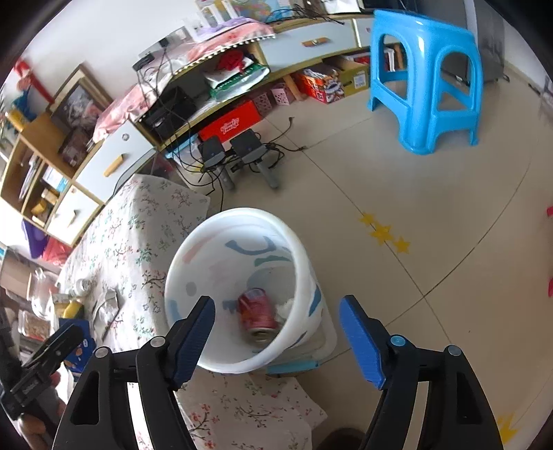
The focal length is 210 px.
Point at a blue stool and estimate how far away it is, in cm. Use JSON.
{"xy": [413, 114], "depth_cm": 45.9}
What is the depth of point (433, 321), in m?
0.364
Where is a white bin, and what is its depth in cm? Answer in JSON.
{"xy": [242, 249], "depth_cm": 32.4}
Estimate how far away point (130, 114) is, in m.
0.530
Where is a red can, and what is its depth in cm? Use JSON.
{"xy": [256, 310], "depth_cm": 34.9}
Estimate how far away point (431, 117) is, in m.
0.428
